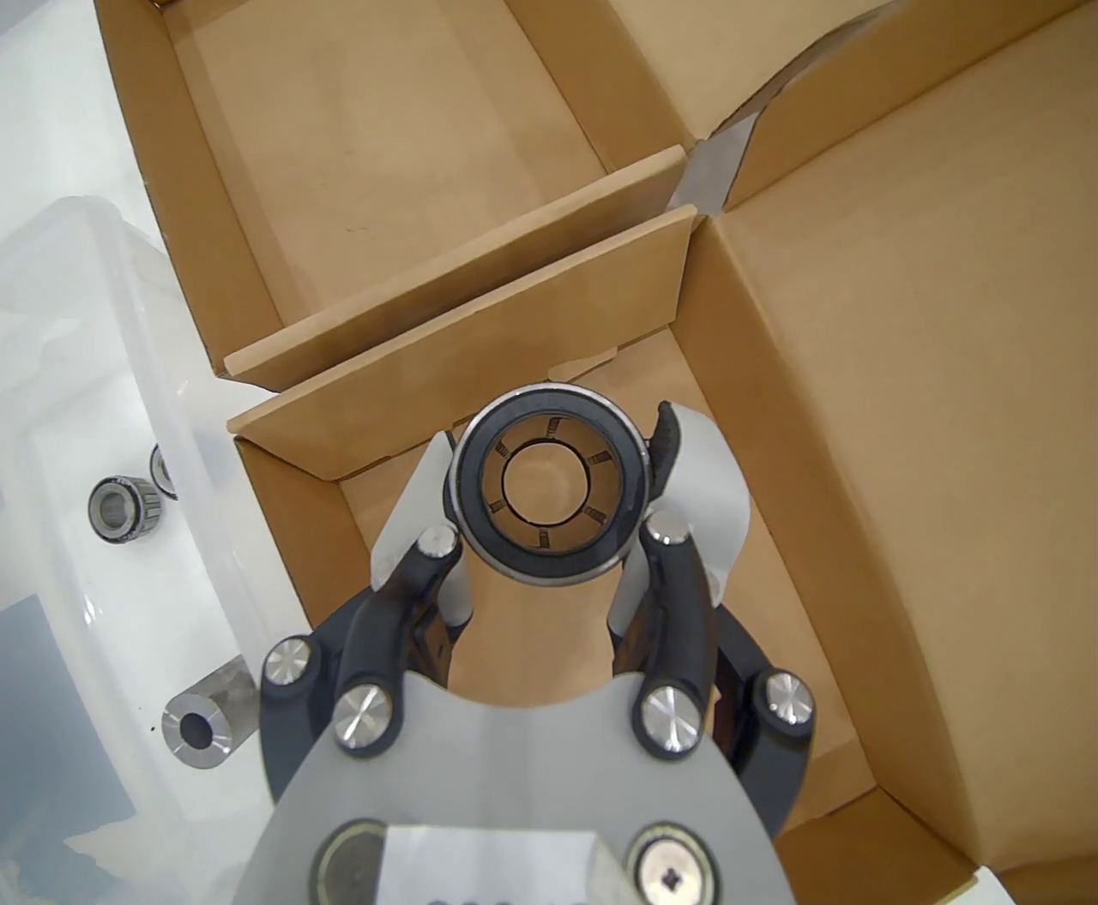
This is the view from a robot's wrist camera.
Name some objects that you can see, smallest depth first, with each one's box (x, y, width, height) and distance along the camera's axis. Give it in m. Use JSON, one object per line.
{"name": "brown cardboard box", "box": [98, 0, 1000, 902], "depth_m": 0.129}
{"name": "metal cylinder", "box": [161, 656, 98, 113], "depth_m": 0.174}
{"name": "small roller bearing", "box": [149, 444, 29, 56], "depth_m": 0.215}
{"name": "small roller bearing", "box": [87, 476, 74, 68], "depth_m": 0.220}

